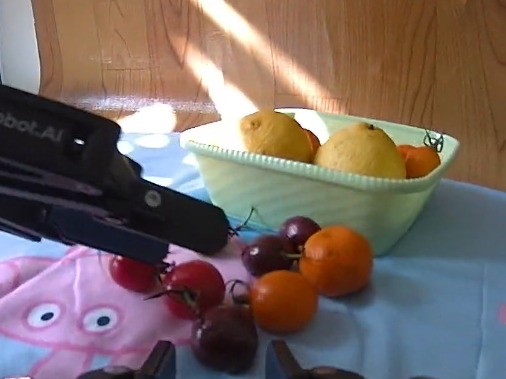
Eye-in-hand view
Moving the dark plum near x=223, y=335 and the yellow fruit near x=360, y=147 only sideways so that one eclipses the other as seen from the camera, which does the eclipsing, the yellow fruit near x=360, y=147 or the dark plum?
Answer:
The dark plum.
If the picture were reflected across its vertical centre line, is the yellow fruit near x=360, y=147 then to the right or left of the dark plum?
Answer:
Left.
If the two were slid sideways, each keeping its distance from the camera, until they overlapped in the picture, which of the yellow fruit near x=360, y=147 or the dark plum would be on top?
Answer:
The dark plum.
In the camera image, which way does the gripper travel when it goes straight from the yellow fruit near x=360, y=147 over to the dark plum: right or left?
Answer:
Left.
